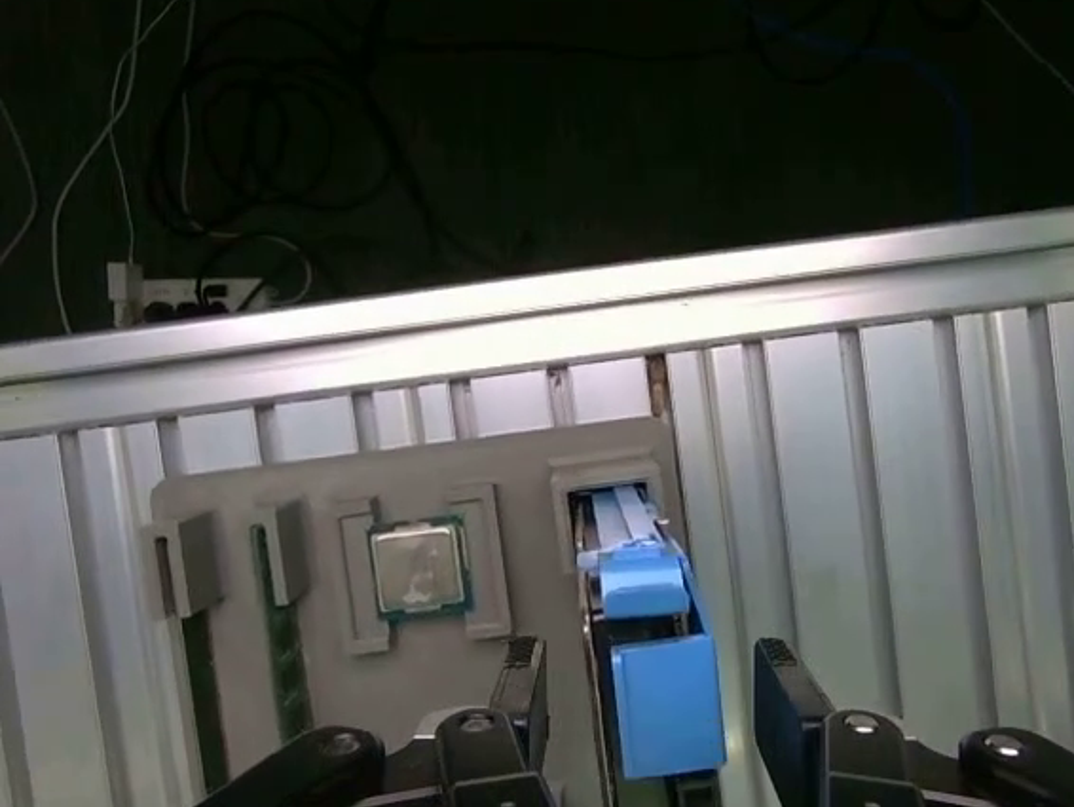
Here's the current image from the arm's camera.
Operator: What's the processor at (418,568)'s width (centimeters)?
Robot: 3.6 cm.
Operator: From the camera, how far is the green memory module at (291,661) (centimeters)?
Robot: 28.0 cm.
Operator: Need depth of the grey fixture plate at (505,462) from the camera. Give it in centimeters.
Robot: 29.3 cm.
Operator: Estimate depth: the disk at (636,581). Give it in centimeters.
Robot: 14.6 cm.
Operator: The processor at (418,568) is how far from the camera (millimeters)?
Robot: 281 mm.
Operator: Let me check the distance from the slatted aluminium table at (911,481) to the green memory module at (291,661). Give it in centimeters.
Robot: 25.3 cm.
